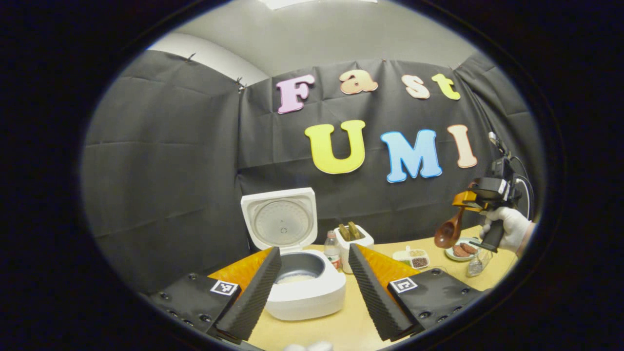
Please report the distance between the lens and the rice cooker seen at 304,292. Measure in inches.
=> Around 10.4 inches.
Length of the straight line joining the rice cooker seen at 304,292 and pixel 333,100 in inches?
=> My estimate is 42.7 inches.
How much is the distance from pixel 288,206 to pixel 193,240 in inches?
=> They're about 24.6 inches apart.
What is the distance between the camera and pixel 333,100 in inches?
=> 35.1 inches.
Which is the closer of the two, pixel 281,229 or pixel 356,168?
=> Pixel 281,229 is closer to the camera.
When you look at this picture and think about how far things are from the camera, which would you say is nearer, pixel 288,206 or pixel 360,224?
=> Pixel 288,206 is closest.
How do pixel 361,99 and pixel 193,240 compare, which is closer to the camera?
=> Pixel 193,240 is closest.
